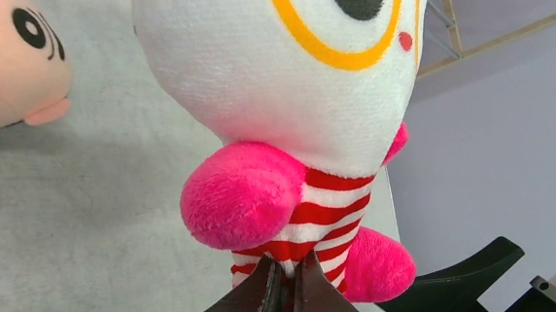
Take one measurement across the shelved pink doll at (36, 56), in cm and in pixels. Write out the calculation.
True size ≈ 7.3 cm
Edges: (36, 7), (36, 124)
Size in pixels = 124 - 7 = 117 px
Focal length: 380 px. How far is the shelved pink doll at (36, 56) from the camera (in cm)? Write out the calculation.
Distance from the camera = focal length × true size / size in pixels = 380 × 7.3 / 117 = 23.7 cm
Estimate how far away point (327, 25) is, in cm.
9.9
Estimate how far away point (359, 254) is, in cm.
17.2
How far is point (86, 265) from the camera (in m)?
0.309
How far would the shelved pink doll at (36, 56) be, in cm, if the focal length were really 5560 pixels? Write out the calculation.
Distance from the camera = focal length × true size / size in pixels = 5560 × 7.3 / 117 = 346.9 cm
